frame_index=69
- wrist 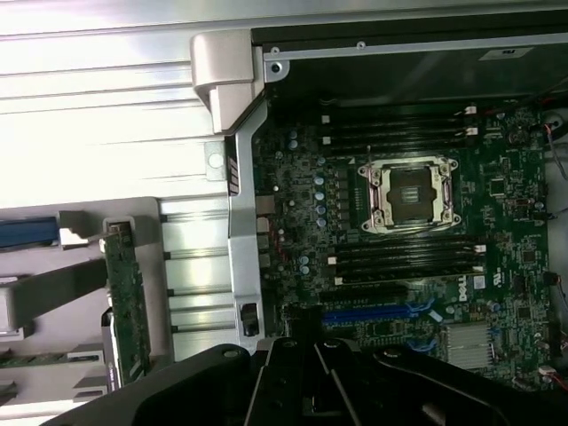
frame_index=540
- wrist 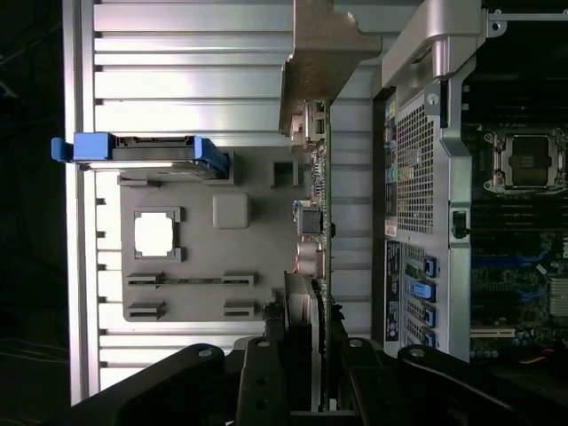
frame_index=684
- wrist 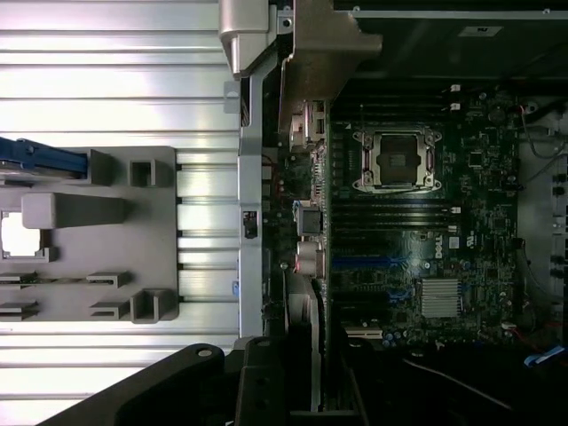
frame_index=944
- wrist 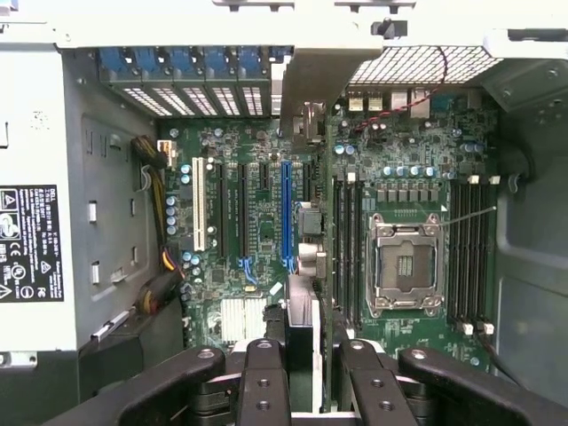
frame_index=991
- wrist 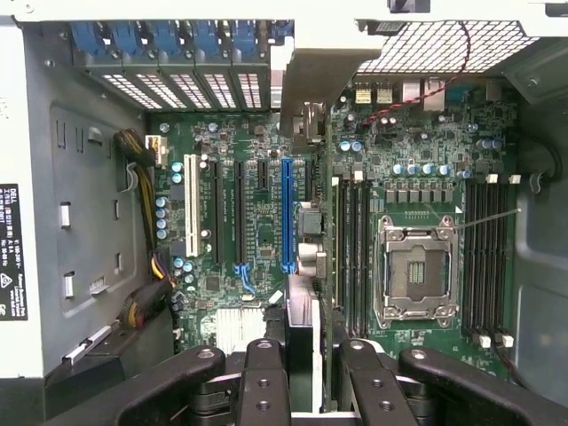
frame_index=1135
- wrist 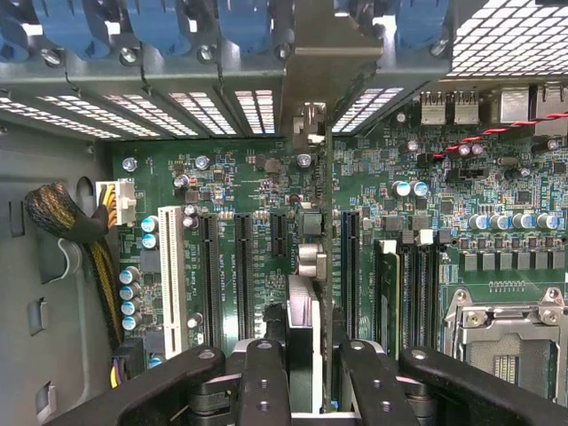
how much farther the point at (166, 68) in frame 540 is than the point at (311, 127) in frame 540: 0.283 m
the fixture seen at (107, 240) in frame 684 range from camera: 0.412 m
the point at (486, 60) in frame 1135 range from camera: 0.141 m
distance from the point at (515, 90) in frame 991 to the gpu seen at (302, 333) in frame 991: 0.304 m
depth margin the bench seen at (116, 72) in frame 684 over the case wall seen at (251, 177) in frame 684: 0.162 m
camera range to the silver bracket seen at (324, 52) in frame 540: 0.100 m
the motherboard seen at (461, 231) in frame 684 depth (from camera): 0.401 m
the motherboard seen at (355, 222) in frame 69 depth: 0.350 m
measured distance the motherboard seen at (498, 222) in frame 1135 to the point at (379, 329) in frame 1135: 0.091 m
